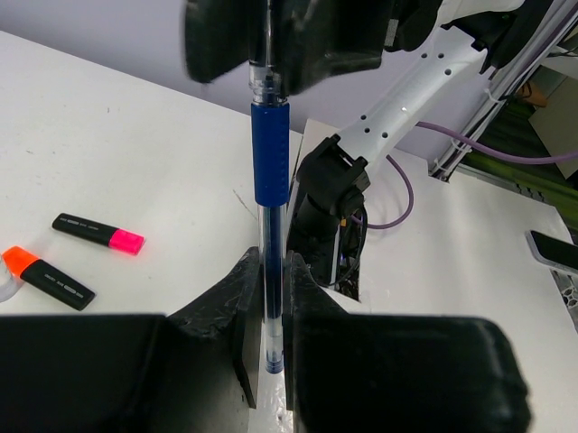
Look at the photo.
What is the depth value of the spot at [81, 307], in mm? About 372 millimetres
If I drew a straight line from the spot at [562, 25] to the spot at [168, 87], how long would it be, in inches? About 27.0 inches
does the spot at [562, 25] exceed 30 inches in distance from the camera No
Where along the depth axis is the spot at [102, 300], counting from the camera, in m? About 0.389 metres
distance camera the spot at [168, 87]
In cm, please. About 72.3 centimetres
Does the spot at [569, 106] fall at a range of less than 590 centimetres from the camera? Yes
